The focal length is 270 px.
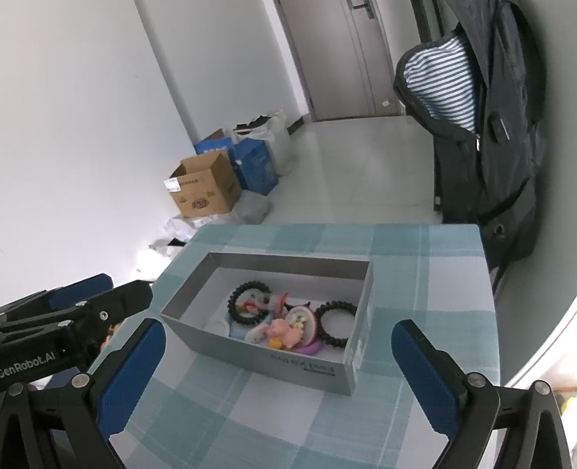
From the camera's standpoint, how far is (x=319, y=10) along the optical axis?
1.689 metres

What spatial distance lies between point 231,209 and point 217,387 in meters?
0.981

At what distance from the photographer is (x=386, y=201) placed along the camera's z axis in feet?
3.676

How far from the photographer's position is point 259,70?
69.93 inches

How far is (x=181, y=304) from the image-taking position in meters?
0.259

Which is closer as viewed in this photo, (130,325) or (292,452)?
(292,452)

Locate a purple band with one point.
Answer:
[310,348]

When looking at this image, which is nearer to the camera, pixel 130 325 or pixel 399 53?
pixel 130 325

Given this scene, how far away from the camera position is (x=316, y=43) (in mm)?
1917

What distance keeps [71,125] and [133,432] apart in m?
1.057

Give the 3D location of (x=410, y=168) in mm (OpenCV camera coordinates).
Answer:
(637, -346, 1295)

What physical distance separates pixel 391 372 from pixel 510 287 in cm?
39.7

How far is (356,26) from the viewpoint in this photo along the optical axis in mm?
1685

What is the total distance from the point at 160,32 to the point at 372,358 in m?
1.566

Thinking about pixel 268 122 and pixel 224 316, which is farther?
pixel 268 122

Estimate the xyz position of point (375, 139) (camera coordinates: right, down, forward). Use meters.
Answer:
(0.595, -0.646, 1.717)

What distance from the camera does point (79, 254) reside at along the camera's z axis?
82.2 cm

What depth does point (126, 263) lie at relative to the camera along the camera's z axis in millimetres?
1008
